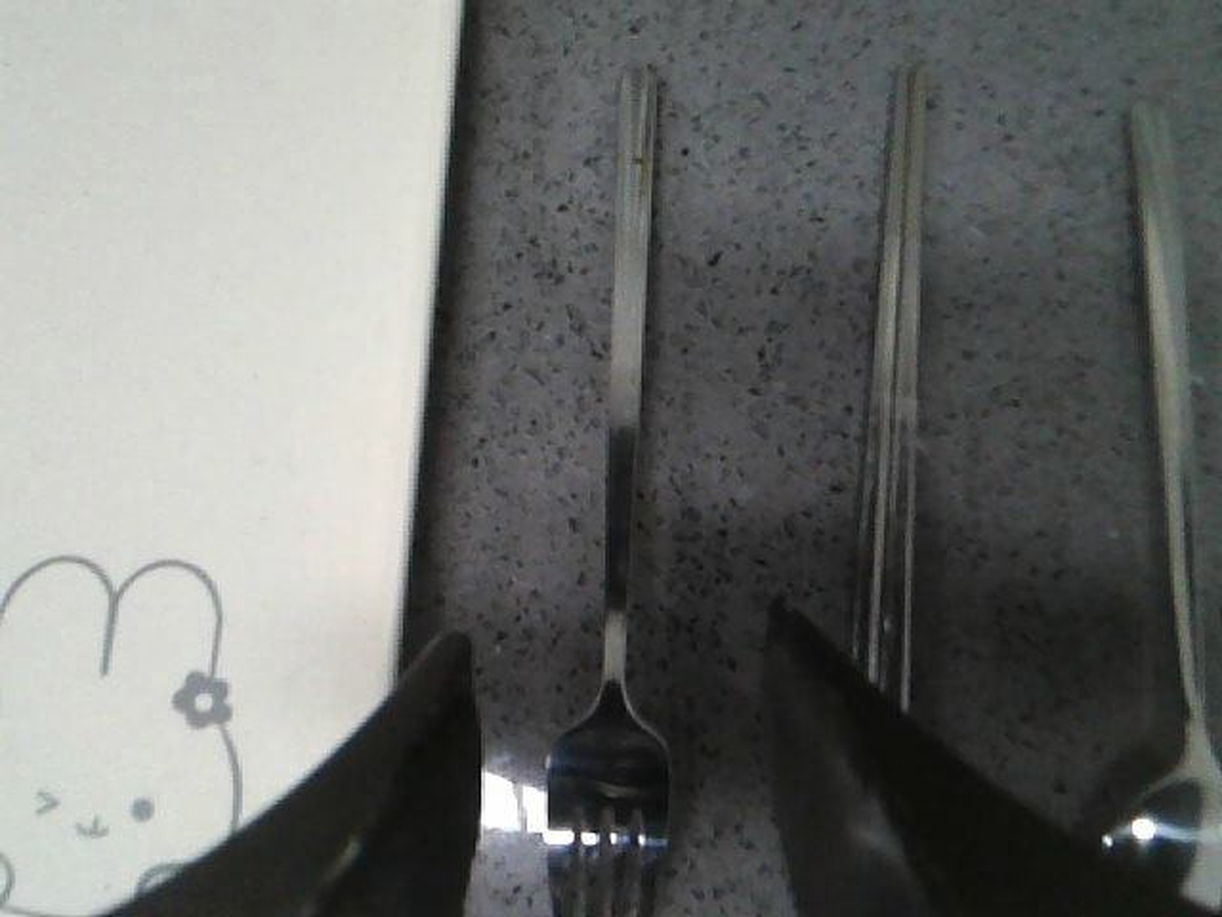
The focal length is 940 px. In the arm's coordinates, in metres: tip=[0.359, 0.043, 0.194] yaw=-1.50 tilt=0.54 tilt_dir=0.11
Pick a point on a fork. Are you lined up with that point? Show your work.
Fork: at (608, 765)
Spot straight below the gripper: (637, 660)
Offset right in the image ~ -0.006 m
Offset up in the image ~ -0.019 m
Image right, in the arm's axes = (cos(yaw), sin(yaw)) = (cos(-1.50), sin(-1.50)) = (0.071, -0.997)
Image up, in the arm's axes = (-sin(yaw), cos(yaw)) = (0.997, 0.071)
Move = offset right * image right + offset up * image up = -0.006 * (0.071, -0.997) + (-0.019) * (0.997, 0.071) = (-0.019, 0.005) m
New position = tip + move = (0.359, 0.043) + (-0.019, 0.005) = (0.340, 0.048) m
Length of the move = sqrt((-0.019)**2 + 0.005**2) = 0.01965 m
Lined up (within 0.02 m)? 0.01965 < 0.02, so yes
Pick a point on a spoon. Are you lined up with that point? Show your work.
Spoon: at (1169, 831)
Spot straight below the gripper: (637, 660)
Offset right in the image ~ 0.104 m
Offset up in the image ~ -0.034 m
Image right, in the arm's axes = (cos(yaw), sin(yaw)) = (cos(-1.50), sin(-1.50)) = (0.071, -0.997)
Image up, in the arm's axes = (-sin(yaw), cos(yaw)) = (0.997, 0.071)
Move = offset right * image right + offset up * image up = 0.104 * (0.071, -0.997) + (-0.034) * (0.997, 0.071) = (-0.027, -0.106) m
New position = tip + move = (0.359, 0.043) + (-0.027, -0.106) = (0.332, -0.063) m
Length of the move = sqrt((-0.027)**2 + (-0.106)**2) = 0.109 m
Lined up (within 0.02 m)? 0.109 >= 0.02, so no
